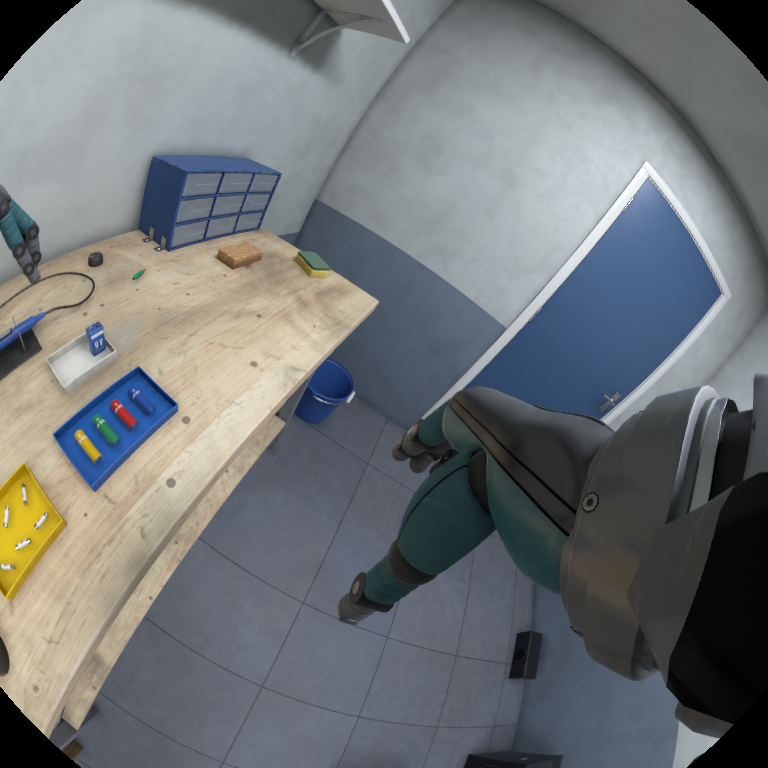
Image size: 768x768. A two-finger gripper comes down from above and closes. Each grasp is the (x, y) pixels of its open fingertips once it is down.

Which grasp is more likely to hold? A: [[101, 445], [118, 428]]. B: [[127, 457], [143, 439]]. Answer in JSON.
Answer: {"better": "A", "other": "misses"}

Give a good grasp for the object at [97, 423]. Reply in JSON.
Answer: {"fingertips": [[97, 442], [116, 424]]}

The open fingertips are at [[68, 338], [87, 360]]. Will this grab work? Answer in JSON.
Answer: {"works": false, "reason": "misses"}

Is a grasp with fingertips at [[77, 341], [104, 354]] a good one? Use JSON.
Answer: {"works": true}

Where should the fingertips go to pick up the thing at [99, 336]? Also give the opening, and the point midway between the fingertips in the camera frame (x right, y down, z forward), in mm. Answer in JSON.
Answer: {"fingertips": [[82, 358], [117, 338]], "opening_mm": 65, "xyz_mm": [-404, -52, 278]}

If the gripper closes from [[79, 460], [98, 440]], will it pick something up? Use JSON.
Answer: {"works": true}

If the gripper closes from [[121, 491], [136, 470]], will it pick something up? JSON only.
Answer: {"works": false, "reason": "misses"}

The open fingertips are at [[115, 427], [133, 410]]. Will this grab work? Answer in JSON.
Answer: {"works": true}

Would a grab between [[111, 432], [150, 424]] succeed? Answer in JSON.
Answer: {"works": false, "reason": "blocked"}

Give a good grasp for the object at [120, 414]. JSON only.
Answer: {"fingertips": [[115, 426], [133, 410]]}

